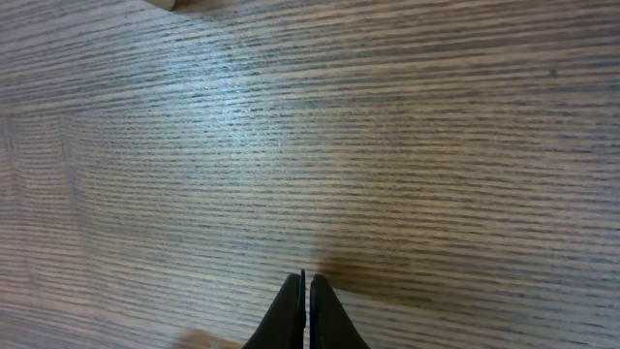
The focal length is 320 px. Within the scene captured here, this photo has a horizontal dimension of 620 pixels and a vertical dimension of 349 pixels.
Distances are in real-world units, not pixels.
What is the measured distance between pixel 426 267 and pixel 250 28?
0.092m

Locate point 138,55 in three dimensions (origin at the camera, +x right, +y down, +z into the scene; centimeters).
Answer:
(-6.2, -4.3, 11.4)

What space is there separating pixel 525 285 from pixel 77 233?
171mm

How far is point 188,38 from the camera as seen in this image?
10.7 cm

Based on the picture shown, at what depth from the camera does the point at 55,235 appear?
0.468ft

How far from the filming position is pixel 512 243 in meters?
0.086

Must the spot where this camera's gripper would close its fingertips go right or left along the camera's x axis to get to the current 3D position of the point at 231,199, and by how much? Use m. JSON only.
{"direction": "left", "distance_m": 0.027}

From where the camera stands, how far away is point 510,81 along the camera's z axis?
0.081m

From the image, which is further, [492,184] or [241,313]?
[241,313]

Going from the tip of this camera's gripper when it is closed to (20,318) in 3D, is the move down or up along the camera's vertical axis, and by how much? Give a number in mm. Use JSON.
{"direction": "down", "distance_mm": 39}

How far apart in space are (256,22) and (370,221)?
0.072 metres

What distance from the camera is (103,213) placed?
13.1 cm

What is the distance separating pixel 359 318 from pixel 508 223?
54 mm

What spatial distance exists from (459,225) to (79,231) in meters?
0.152

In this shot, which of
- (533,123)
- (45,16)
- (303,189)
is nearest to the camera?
(533,123)

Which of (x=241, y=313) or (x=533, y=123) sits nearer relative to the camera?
(x=533, y=123)

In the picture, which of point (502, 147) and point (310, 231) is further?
point (310, 231)

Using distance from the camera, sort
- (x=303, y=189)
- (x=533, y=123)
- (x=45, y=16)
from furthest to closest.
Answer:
1. (x=45, y=16)
2. (x=303, y=189)
3. (x=533, y=123)

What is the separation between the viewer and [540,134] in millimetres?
80

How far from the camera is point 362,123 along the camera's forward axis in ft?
0.307

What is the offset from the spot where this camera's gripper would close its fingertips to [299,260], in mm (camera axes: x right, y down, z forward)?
(-2, -6, 12)

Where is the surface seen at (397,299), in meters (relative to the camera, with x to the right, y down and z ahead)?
(0.028, 0.039, 0.098)

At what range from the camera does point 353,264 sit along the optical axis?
10.1 centimetres

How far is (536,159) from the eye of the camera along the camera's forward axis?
0.081 m

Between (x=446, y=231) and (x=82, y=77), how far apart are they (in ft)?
0.474

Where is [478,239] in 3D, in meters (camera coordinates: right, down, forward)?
(0.048, 0.019, 0.088)

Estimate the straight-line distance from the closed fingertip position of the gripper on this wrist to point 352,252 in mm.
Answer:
18
